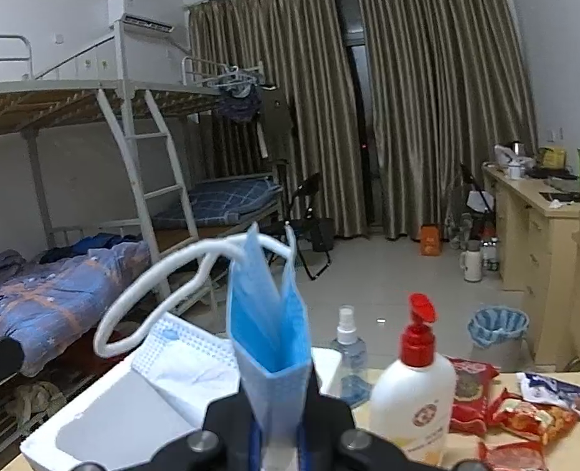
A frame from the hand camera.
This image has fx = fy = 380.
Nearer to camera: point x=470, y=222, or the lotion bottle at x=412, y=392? The lotion bottle at x=412, y=392 is closest.
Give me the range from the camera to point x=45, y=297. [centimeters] That's 124 centimetres.
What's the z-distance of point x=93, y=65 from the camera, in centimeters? The depth is 264 centimetres.
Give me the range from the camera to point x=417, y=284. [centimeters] Somewhere near 255 centimetres.
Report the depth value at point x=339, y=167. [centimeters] Close to 363 centimetres.
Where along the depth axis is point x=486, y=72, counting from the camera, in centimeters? About 292 centimetres from the camera.
